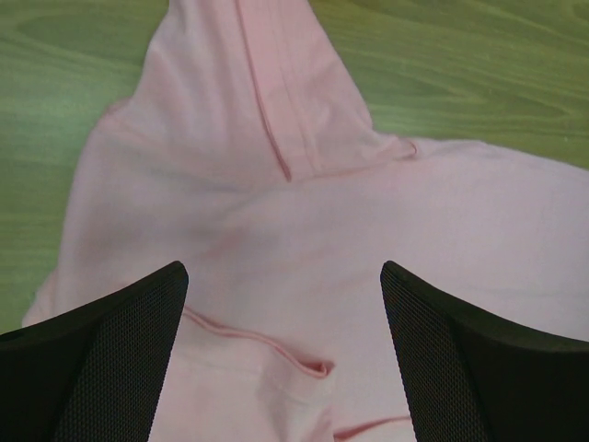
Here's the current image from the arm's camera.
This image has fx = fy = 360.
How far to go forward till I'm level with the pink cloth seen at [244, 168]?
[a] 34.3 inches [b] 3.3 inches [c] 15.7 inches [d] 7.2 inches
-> b
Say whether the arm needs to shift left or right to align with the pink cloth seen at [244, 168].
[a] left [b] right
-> a
